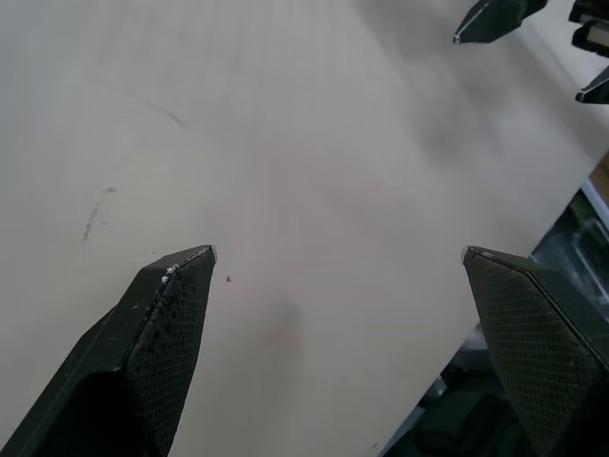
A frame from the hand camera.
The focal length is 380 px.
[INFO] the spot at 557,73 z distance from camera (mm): 304
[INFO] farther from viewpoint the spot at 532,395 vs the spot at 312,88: spot at 312,88
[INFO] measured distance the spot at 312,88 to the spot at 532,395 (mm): 141
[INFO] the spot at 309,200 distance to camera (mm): 143
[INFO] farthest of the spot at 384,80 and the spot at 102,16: spot at 384,80
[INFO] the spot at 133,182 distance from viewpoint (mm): 114
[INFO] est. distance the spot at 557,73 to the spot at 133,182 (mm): 339
